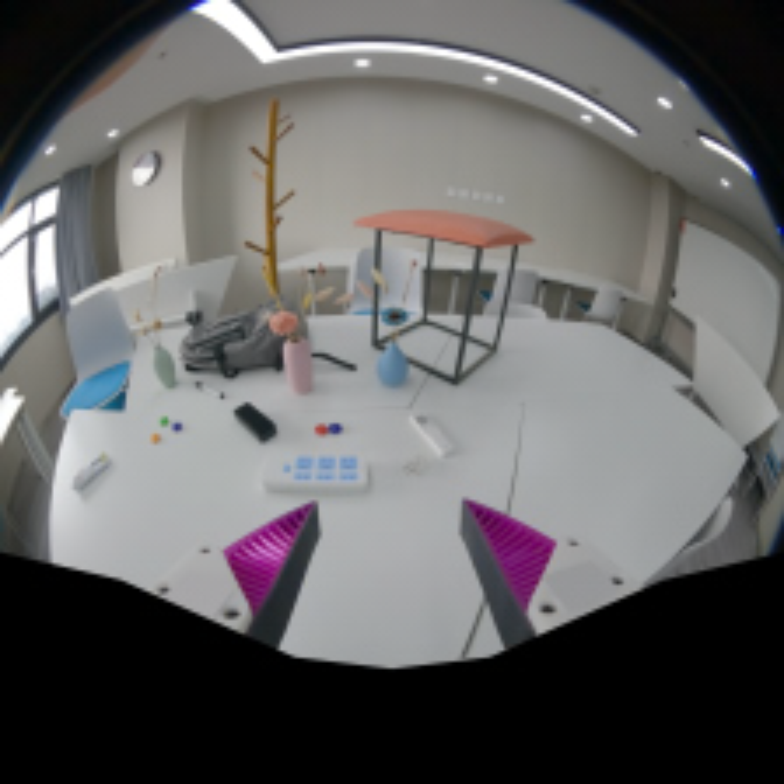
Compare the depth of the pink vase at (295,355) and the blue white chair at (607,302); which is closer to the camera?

the pink vase

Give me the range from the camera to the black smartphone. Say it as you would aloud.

six hundred eighty-two millimetres

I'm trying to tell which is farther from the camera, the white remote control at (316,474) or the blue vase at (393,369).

the blue vase

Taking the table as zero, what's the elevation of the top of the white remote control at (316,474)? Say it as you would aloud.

thirty millimetres

